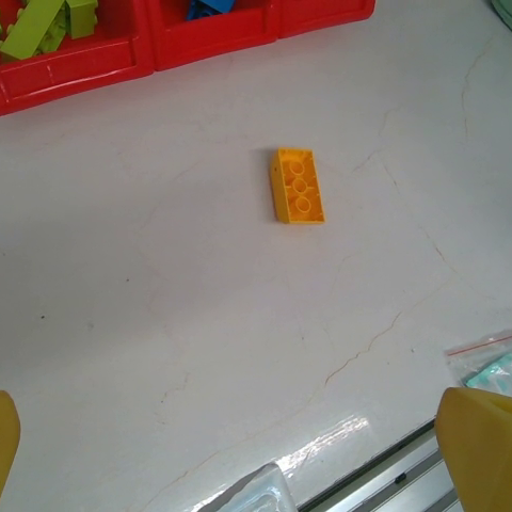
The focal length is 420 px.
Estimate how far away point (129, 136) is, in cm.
32.2
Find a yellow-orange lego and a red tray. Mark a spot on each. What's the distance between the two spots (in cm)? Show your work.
Yellow-orange lego: at (293, 168), depth ≈ 34.2 cm
Red tray: at (181, 42), depth ≈ 31.4 cm
Difference across the image ≈ 12.6 cm
Depth difference = 34.2 - 31.4 = 2.8 cm
Straight-line distance = sqrt(difference across the image^2 + depth difference^2) = sqrt(12.6^2 + 2.8^2) = 12.9 cm
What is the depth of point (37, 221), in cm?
28.3
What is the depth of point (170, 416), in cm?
27.3
